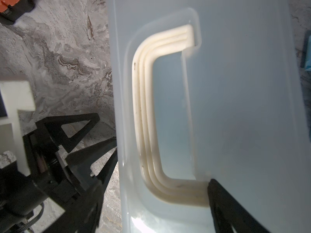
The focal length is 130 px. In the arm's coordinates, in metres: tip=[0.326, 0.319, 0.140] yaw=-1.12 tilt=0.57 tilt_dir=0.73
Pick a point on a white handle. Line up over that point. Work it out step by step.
White handle: at (146, 120)
Going straight down, the gripper lands at: (170, 153)
Error right in the image: about -0.010 m
Error up in the image: about 0.047 m
Image right, in the arm's axes = (cos(yaw), sin(yaw)) = (cos(-1.12), sin(-1.12)) = (0.436, -0.900)
Image up, in the arm's axes = (-sin(yaw), cos(yaw)) = (0.900, 0.436)
Move = error right * image right + error up * image up = -0.010 * (0.436, -0.900) + 0.047 * (0.900, 0.436) = (0.038, 0.029) m
Target = tip + move = (0.326, 0.319) + (0.038, 0.029) = (0.364, 0.348) m
Distance to move = sqrt(0.038^2 + 0.029^2) = 0.048 m
Lined up before moving (within 0.02 m)? 0.048 >= 0.02, so no
